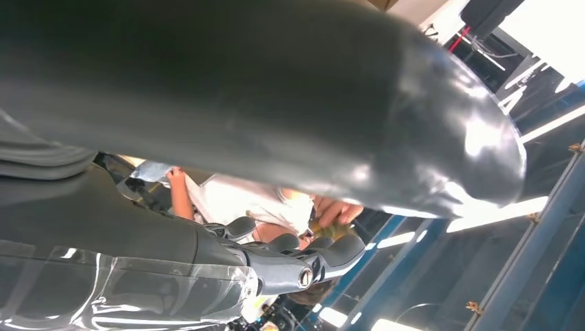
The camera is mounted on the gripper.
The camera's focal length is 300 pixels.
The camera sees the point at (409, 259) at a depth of 3.78m.
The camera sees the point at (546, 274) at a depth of 2.21m.
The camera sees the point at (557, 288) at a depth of 2.11m.
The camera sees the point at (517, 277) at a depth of 2.25m.
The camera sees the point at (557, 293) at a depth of 2.09m.
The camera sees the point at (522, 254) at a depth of 2.31m.
